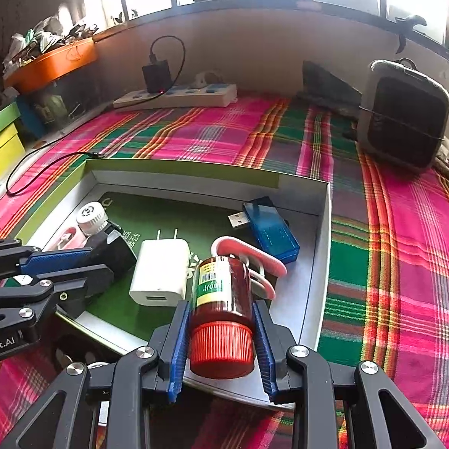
Q1. Imagine the robot picked up the white charger and placed it at the red bottle. Would it have moved the object closer to the camera or farther from the camera?
A1. closer

Q2. In terms of width, is the white charger larger than 7.4 centimetres?
A2. nope

Q3. Check this for me: is the red bottle wider than 6.5 centimetres?
A3. nope

